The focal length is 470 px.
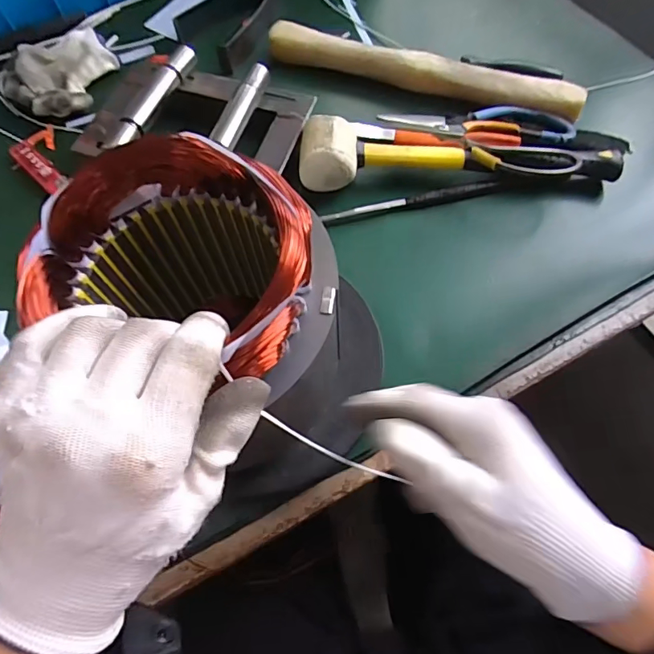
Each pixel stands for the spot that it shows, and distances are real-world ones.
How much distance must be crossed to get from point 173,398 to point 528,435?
0.534ft

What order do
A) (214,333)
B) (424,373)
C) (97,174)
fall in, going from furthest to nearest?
(424,373)
(97,174)
(214,333)

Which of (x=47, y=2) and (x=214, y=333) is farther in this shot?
(x=47, y=2)

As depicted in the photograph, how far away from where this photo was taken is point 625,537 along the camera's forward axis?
21.3cm

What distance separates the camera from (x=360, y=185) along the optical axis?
1.493 feet

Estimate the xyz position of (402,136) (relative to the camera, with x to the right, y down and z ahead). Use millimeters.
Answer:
(73, -185, 459)

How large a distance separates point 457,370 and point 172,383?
0.798 ft

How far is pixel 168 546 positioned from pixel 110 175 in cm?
17.5

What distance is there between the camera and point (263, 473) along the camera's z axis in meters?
0.32

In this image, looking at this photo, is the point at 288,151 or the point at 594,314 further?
the point at 288,151

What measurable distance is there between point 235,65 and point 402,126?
0.21m

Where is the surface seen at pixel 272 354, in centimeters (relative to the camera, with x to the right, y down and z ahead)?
(-2.4, 1.2, 20.9)

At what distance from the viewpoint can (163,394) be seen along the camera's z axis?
0.543 ft

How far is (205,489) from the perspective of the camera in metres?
0.19

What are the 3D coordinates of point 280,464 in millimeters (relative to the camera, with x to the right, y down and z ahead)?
(-32, 95, 327)

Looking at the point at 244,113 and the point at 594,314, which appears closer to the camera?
the point at 594,314

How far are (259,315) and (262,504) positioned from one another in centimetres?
18.6

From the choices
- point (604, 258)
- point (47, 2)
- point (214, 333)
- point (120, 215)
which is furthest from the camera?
point (47, 2)

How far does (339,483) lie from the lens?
0.34 m

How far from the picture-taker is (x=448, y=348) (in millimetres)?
371

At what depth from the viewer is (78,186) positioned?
0.751 feet

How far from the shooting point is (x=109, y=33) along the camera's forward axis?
0.56 metres
